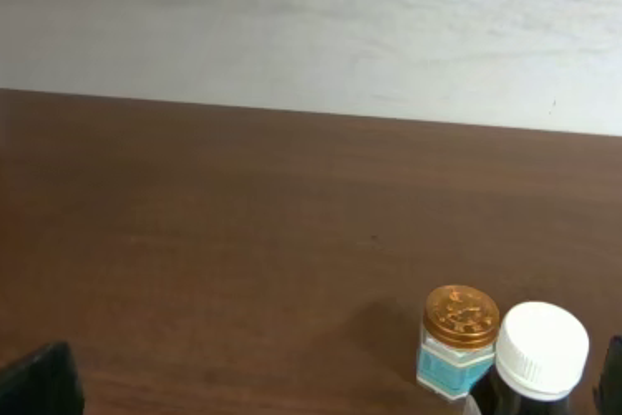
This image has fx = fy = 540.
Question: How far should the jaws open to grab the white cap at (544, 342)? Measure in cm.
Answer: 3 cm, roughly.

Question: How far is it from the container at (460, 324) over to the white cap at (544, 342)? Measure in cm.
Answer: Straight line: 9 cm.

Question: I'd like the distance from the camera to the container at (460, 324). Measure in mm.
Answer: 275 mm.

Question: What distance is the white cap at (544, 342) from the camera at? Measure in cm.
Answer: Roughly 19 cm from the viewpoint.

